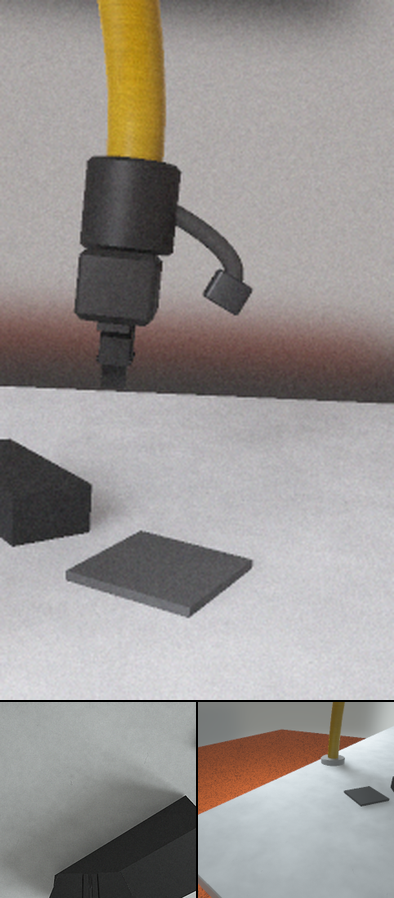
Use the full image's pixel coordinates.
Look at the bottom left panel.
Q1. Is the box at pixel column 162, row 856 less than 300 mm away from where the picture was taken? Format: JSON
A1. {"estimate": true}

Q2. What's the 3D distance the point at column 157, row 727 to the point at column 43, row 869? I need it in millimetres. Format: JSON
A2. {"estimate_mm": 145}

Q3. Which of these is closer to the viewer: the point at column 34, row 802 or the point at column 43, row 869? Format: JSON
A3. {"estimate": "point at column 34, row 802"}

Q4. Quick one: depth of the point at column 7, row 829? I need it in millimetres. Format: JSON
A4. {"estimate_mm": 172}

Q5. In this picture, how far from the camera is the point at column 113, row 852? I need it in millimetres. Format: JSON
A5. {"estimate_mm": 172}

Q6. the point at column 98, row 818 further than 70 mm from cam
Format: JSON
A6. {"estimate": true}

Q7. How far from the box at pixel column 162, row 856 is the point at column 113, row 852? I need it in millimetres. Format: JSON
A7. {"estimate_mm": 37}

